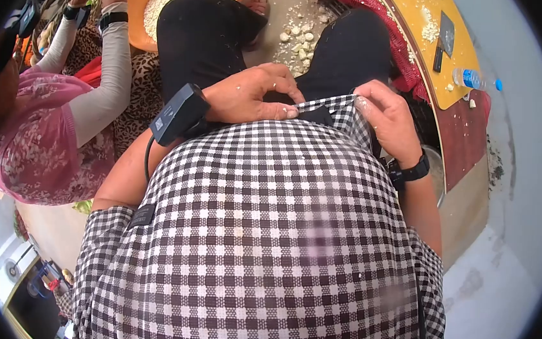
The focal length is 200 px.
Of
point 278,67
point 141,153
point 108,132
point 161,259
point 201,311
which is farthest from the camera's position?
point 108,132

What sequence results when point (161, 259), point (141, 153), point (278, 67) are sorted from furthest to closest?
point (278, 67) > point (141, 153) > point (161, 259)

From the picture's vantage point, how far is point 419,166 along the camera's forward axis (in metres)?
0.214

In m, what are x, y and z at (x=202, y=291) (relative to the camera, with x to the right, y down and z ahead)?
(-0.043, 0.077, 0.101)

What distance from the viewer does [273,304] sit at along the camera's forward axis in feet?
0.327

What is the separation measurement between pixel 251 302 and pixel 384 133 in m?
0.242

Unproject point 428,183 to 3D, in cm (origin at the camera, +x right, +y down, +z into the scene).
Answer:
(98.3, 7.9, 92.4)

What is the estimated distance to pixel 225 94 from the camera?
0.695 feet

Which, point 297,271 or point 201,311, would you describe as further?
point 297,271

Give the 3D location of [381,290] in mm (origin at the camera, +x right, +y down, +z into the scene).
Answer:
(86, 92, 112)

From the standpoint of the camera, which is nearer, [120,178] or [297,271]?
[297,271]

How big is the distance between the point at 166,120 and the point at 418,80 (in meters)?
0.713

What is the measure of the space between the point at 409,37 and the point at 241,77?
59.5 cm

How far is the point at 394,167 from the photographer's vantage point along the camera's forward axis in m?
0.245

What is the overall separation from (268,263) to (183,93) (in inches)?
6.47

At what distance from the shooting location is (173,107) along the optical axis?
16.8 cm

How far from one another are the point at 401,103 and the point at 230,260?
0.868 ft

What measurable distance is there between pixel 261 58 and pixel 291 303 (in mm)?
799

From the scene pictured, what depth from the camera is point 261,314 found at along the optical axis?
0.094m

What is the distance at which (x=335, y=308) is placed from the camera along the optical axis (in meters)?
0.101

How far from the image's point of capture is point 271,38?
25.94 inches

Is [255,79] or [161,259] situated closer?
[161,259]

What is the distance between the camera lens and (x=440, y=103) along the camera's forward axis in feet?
1.526
